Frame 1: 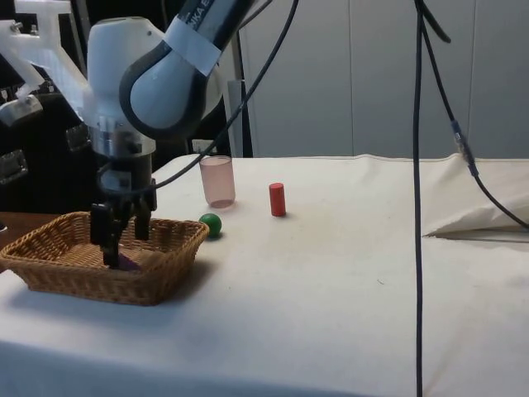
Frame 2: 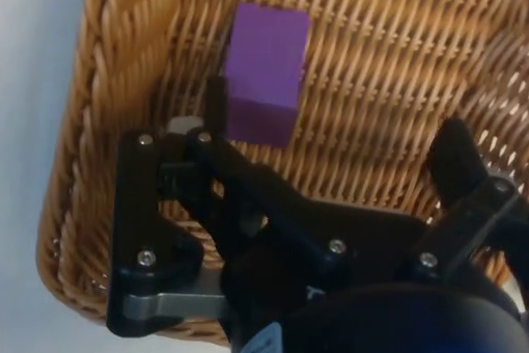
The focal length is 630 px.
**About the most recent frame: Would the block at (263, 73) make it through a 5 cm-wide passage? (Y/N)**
Y.

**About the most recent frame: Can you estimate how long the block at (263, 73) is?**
~5.8 cm.

